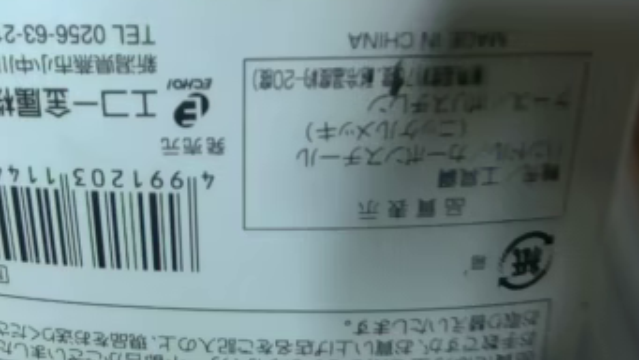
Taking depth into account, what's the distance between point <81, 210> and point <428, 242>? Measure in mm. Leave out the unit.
35
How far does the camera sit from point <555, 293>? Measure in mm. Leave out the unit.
68
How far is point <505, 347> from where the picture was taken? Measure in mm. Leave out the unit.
69
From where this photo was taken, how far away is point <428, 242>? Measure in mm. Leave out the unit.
64
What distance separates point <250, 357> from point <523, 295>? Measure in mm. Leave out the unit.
29
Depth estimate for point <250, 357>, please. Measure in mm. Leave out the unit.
67
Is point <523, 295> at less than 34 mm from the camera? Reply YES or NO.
NO
